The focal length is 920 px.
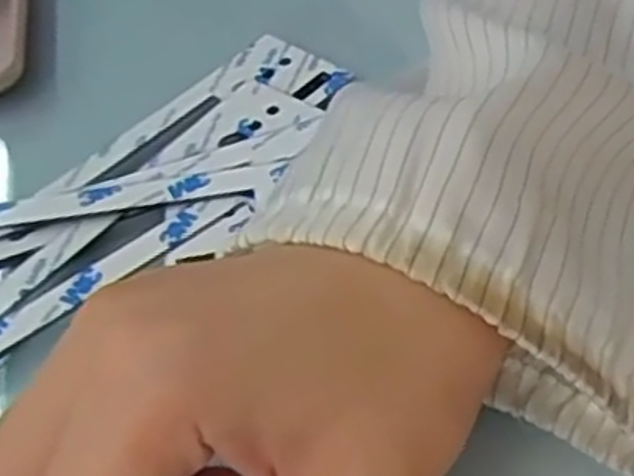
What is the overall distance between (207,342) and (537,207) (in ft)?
0.242

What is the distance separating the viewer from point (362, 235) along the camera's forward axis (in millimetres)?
188

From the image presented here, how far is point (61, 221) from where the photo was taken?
0.300 m

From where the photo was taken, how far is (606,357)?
0.622 feet

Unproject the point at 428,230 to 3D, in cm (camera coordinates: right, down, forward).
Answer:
(2.3, -0.1, 18.5)

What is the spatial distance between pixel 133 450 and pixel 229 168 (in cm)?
14.7

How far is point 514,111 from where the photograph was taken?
193 millimetres

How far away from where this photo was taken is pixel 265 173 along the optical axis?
0.295m

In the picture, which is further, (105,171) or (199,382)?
(105,171)

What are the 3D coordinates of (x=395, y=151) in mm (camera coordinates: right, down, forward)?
(17, -18, 195)

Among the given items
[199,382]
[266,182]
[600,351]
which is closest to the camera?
[199,382]

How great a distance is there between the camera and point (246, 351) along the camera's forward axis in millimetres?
169

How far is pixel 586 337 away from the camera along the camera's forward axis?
0.189m

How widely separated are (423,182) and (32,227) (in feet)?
0.507

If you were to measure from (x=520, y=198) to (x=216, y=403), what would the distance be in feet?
0.243

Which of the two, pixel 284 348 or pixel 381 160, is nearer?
pixel 284 348

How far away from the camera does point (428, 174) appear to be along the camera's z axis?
190 millimetres

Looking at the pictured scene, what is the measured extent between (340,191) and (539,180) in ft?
0.140

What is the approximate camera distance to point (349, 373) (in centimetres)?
17.3

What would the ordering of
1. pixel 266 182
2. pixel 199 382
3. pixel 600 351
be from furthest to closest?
pixel 266 182 → pixel 600 351 → pixel 199 382

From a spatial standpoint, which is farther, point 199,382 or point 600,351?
point 600,351

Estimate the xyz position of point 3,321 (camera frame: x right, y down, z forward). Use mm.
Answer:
(-86, 24, 279)

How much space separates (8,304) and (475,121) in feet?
0.518
